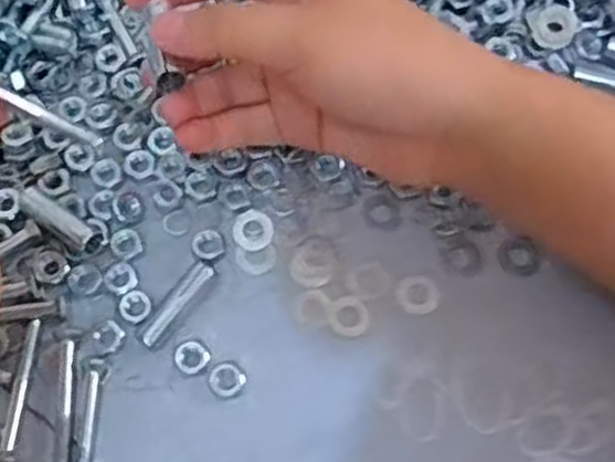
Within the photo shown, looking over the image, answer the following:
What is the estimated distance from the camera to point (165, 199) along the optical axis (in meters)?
0.347

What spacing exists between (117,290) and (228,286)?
4.4cm

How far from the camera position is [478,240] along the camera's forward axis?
34.6cm

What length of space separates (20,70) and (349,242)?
160 millimetres

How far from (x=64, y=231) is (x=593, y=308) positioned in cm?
20.8

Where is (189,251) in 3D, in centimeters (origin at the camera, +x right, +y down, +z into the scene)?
(-4.8, 0.8, 34.1)

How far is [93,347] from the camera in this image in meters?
0.325

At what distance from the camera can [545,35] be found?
0.365 meters

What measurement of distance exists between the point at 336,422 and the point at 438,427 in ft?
0.127

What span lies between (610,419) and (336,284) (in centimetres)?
11.5

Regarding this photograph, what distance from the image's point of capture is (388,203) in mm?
354

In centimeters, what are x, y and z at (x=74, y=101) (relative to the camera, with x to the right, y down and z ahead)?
(-10.0, -5.6, 36.2)

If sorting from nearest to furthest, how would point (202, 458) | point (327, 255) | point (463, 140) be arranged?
1. point (463, 140)
2. point (202, 458)
3. point (327, 255)

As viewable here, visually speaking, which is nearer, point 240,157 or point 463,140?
point 463,140

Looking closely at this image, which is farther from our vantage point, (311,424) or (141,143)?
(141,143)

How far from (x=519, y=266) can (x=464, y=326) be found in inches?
1.33

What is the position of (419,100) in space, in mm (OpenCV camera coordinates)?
(36, -42, 273)

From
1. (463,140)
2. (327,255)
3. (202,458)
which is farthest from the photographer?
(327,255)

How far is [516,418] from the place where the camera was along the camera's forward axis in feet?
1.057

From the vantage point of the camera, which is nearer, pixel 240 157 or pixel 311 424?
pixel 311 424

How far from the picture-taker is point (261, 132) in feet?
1.082

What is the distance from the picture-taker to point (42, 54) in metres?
0.364

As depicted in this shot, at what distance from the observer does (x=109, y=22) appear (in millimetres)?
373
